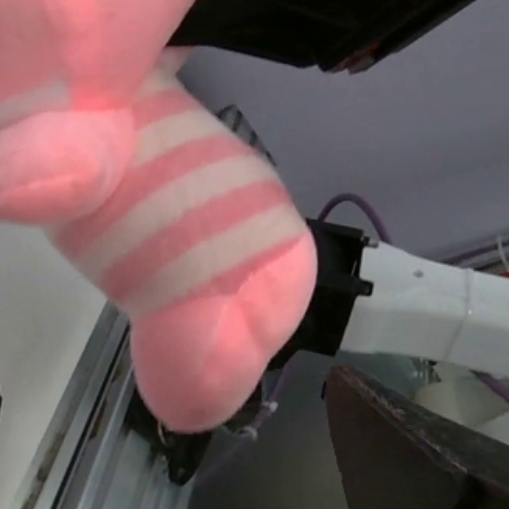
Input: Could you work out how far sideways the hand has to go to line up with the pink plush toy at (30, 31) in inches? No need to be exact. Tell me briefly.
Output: Something like 1 in left.
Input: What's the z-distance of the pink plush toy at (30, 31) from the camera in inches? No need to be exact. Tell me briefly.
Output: 5 in from the camera.
